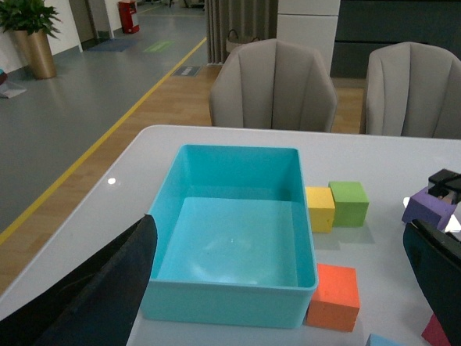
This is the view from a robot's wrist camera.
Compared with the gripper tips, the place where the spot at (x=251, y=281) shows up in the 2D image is lower.
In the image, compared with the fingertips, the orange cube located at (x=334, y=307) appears lower.
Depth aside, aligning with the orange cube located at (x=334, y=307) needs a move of 98 millimetres right and 284 millimetres down.
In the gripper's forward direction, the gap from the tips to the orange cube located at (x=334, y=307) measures 170 millimetres.
